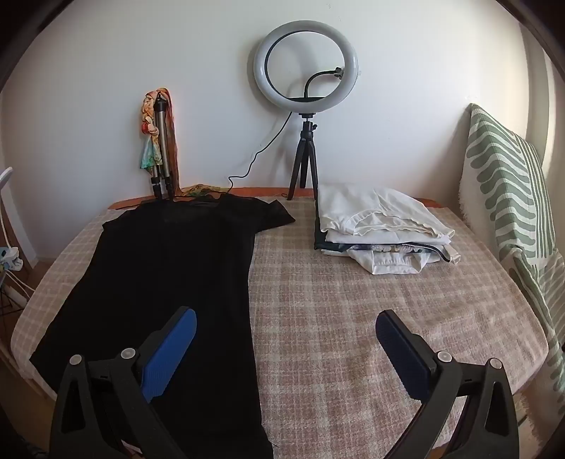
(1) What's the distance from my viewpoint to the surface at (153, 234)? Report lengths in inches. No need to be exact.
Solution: 16
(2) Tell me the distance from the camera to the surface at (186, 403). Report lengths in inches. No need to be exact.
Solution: 7
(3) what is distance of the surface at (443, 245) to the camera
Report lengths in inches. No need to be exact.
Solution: 13
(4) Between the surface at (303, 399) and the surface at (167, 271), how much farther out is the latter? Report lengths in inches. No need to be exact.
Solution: 5
